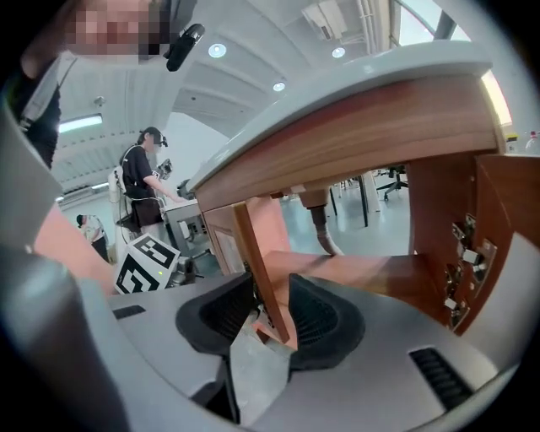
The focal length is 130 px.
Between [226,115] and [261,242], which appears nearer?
[261,242]

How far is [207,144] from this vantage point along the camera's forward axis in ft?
11.76

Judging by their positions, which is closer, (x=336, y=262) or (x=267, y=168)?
(x=267, y=168)

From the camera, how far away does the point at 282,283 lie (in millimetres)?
344

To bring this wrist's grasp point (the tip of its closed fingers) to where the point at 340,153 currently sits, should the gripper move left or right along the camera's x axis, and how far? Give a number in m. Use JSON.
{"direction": "right", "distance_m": 0.076}

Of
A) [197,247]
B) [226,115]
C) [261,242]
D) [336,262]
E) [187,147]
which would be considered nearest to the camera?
[336,262]

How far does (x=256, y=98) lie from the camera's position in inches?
222.32

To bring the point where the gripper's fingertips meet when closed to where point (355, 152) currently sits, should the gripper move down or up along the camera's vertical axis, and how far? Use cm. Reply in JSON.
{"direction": "up", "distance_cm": 10.9}

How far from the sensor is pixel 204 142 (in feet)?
11.45

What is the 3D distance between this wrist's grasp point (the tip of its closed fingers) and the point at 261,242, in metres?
0.45

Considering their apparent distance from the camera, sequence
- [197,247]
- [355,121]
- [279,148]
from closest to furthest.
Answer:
1. [355,121]
2. [279,148]
3. [197,247]

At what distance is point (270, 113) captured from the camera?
12.4 centimetres

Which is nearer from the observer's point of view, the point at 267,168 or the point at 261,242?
the point at 267,168

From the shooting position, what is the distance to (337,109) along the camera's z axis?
97 mm

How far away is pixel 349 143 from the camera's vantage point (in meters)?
0.10

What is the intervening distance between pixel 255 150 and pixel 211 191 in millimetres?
170

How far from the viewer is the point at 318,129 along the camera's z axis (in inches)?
4.55

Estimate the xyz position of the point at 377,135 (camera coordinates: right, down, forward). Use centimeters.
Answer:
(9.6, -6.8, 8.5)

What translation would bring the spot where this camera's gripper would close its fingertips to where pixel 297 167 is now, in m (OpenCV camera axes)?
(0.038, -0.105, 0.038)

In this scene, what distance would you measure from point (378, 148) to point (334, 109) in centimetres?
5.7

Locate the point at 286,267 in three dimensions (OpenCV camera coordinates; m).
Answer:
(0.052, 0.195, 0.415)

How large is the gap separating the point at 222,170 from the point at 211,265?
44.10 inches

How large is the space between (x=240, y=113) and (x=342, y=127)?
8.72 metres

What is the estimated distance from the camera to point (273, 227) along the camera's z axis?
0.61 meters

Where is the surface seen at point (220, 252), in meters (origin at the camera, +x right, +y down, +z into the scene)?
(-0.145, 0.119, 0.342)

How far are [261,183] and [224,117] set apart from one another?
27.803 ft

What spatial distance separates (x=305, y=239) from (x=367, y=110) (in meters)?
0.93
